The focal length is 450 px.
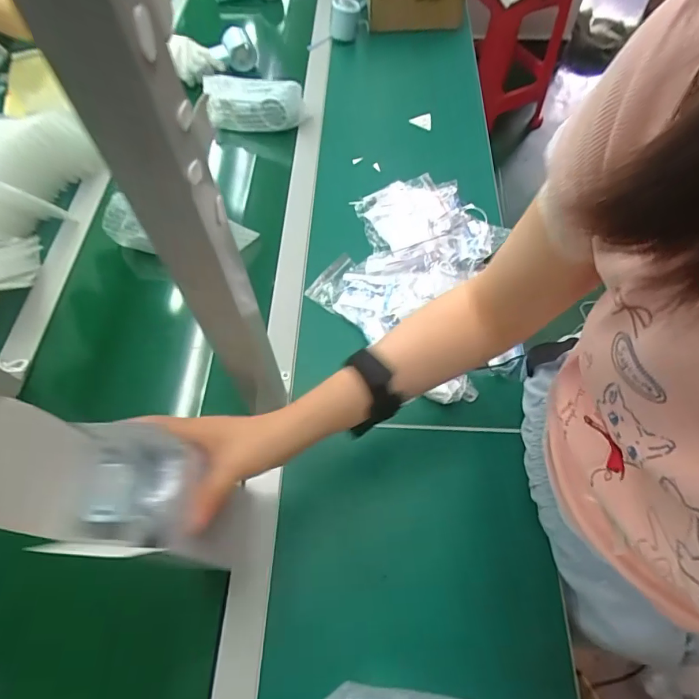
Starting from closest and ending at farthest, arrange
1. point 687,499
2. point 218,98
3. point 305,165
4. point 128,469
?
point 687,499 < point 128,469 < point 218,98 < point 305,165

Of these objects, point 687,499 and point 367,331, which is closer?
point 687,499

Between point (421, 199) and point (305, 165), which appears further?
point (305, 165)

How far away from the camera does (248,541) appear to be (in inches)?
19.16

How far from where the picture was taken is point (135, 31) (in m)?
0.175

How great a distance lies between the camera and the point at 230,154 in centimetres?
85.9

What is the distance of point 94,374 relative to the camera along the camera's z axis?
28.25 inches

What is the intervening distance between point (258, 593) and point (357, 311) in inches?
13.77

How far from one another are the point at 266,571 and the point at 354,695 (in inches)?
5.76

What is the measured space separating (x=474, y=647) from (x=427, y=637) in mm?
45

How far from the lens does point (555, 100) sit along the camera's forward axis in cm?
223.8

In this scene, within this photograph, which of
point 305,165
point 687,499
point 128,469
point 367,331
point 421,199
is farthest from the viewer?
point 305,165

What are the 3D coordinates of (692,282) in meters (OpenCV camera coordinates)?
(0.120, -0.023, 0.157)

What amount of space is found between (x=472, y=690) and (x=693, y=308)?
0.425m

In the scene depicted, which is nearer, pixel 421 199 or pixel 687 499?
pixel 687 499

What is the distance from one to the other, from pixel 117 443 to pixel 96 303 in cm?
50.1

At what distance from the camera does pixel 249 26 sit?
1144mm

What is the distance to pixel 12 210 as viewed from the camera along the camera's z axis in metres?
0.644

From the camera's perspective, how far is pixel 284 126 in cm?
79.5

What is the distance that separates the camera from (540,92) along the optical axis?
2.224 meters

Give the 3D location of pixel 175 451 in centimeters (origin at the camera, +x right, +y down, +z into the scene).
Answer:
(-13.1, 7.7, 33.8)

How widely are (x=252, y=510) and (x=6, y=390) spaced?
34.4 centimetres

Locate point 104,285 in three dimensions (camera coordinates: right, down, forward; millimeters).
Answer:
(-405, -105, 742)
